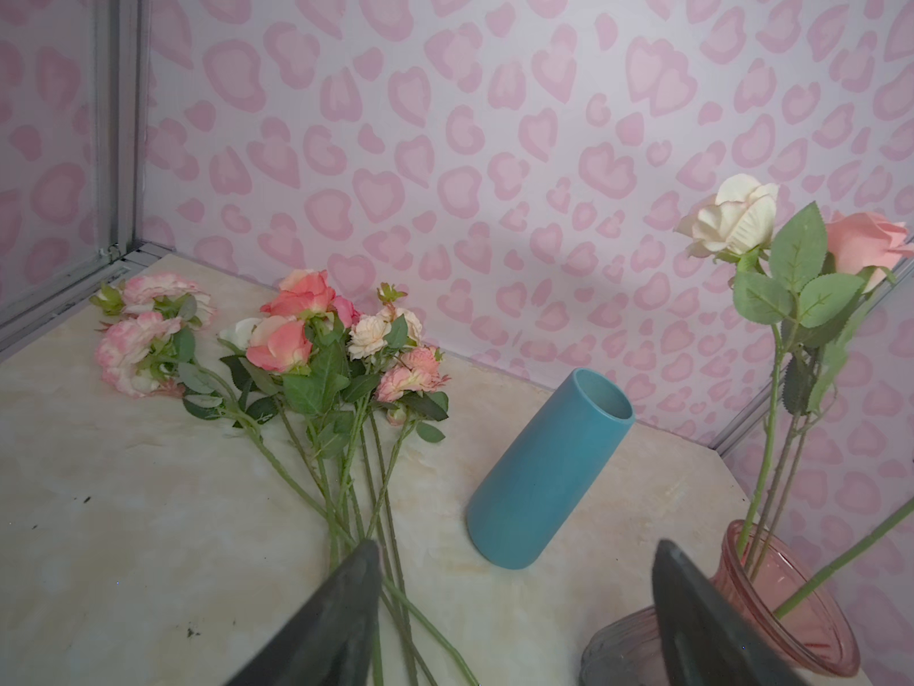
Tapping the bloom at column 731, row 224 on its left side as the camera sees it: will that move the bloom away from the blue vase?
=> yes
In a frame centered on the blue vase with image x pointing right, is the x coordinate of the bloom positive or negative?
=> positive
If y grows downward from the top of the photo, does the blue vase have a bigger y than the bloom?
=> yes
